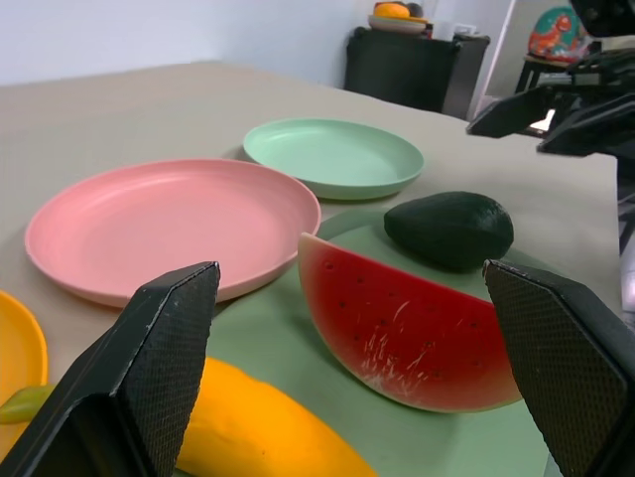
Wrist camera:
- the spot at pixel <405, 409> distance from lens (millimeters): 180
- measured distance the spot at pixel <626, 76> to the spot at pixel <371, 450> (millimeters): 256
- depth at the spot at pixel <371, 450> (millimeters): 162
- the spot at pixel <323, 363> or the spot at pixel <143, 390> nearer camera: spot at pixel <143, 390>
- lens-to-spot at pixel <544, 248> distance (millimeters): 312
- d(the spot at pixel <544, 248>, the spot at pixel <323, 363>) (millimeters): 218
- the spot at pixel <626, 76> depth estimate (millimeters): 230
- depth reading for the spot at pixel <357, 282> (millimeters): 180
